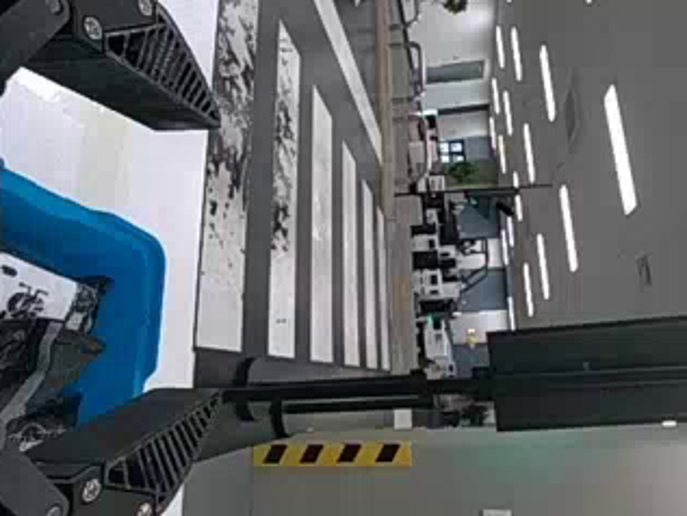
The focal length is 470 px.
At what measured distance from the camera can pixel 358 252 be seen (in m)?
5.140

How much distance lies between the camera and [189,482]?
1.882 m

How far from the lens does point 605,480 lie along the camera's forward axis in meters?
1.952

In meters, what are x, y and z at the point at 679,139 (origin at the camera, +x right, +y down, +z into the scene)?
(2.417, -0.854, 3.136)

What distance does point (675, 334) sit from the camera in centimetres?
145.7

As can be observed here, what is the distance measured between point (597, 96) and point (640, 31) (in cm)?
132.8

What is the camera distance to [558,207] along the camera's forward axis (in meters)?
7.111

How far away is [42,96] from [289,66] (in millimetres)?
3213

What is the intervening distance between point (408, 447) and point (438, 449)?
143 mm

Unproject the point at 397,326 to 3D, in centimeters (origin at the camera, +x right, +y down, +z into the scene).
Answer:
(85.8, 106.2, 730.0)

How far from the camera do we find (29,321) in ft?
1.114

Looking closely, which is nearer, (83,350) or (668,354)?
(83,350)

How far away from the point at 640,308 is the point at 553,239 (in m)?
3.627

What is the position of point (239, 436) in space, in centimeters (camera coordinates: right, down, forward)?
(-49.3, 86.0, 231.9)

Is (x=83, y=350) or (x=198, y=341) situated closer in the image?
(x=83, y=350)

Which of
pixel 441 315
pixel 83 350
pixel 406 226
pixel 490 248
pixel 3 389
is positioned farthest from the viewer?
pixel 490 248

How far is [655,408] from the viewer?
1.443 meters

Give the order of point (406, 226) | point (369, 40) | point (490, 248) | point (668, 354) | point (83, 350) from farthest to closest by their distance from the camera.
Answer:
1. point (490, 248)
2. point (406, 226)
3. point (369, 40)
4. point (668, 354)
5. point (83, 350)

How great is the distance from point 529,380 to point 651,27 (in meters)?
3.481

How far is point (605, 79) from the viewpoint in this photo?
4.582 m

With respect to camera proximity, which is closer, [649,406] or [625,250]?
[649,406]

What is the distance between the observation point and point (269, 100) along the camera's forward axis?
2.989 m

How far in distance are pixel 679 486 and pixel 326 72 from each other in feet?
13.231
